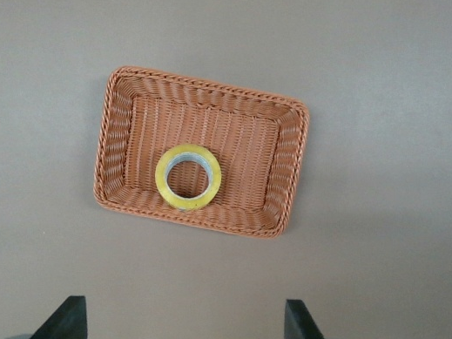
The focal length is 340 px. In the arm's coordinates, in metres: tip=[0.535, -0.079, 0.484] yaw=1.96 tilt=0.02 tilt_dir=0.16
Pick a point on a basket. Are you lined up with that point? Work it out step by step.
Basket: pixel (253, 130)
Where the gripper would land: (202, 204)
Gap right in the picture ≈ 0.088 m
Gap up in the picture ≈ 0.115 m
Picture right, in the arm's axes = (cos(yaw), sin(yaw)) = (cos(1.96), sin(1.96)) = (-0.379, 0.925)
Picture up, in the arm's axes = (-sin(yaw), cos(yaw)) = (-0.925, -0.379)
Move = gap right × picture right + gap up × picture up = 0.088 × (-0.379, 0.925) + 0.115 × (-0.925, -0.379) = (-0.140, 0.038) m
New position = tip + move = (0.535, -0.079) + (-0.140, 0.038) = (0.395, -0.041) m
Length of the move = √((-0.140)² + 0.038²) = 0.145 m
Lined up (within 0.02 m)? 0.145 ≥ 0.02, so no
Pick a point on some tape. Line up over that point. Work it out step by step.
Tape: pixel (196, 153)
Where the gripper would land: (202, 204)
Gap right in the picture ≈ -0.007 m
Gap up in the picture ≈ 0.078 m
Picture right, in the arm's axes = (cos(yaw), sin(yaw)) = (cos(1.96), sin(1.96)) = (-0.379, 0.925)
Picture up, in the arm's axes = (-sin(yaw), cos(yaw)) = (-0.925, -0.379)
Move = gap right × picture right + gap up × picture up = -0.007 × (-0.379, 0.925) + 0.078 × (-0.925, -0.379) = (-0.069, -0.036) m
New position = tip + move = (0.535, -0.079) + (-0.069, -0.036) = (0.466, -0.115) m
Length of the move = √((-0.069)² + (-0.036)²) = 0.078 m
Lined up to begin with (within 0.02 m)? 0.078 ≥ 0.02, so no
